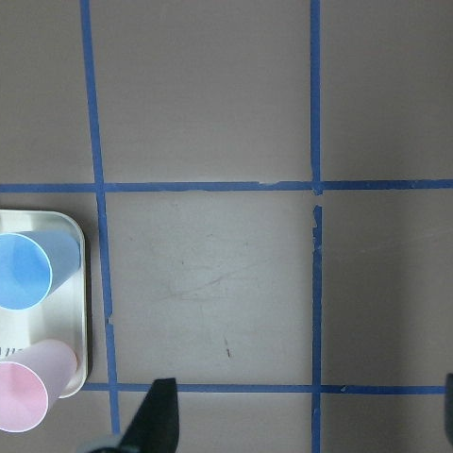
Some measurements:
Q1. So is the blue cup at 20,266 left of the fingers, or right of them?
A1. Confirmed: left.

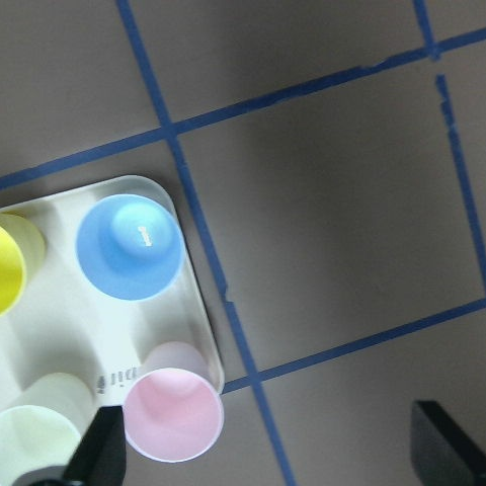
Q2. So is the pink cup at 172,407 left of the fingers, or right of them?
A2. Confirmed: left.

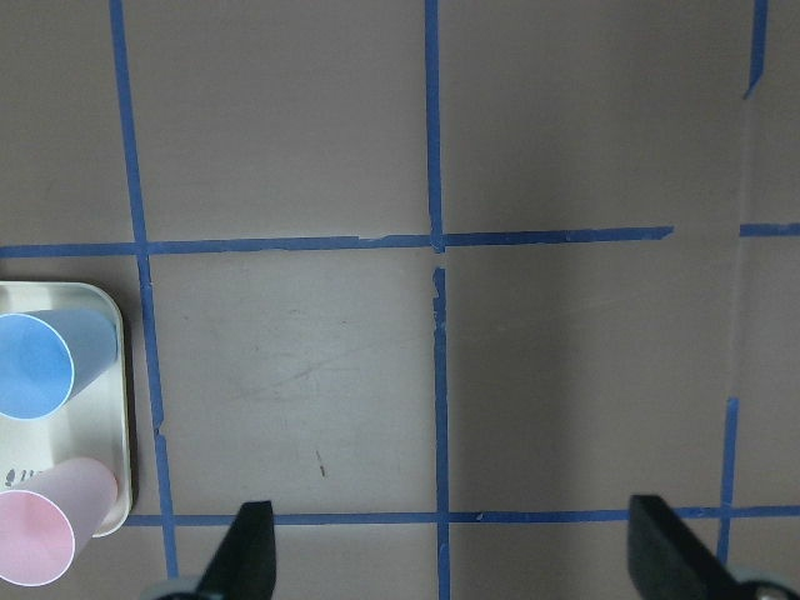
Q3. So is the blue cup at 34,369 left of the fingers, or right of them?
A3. Confirmed: left.

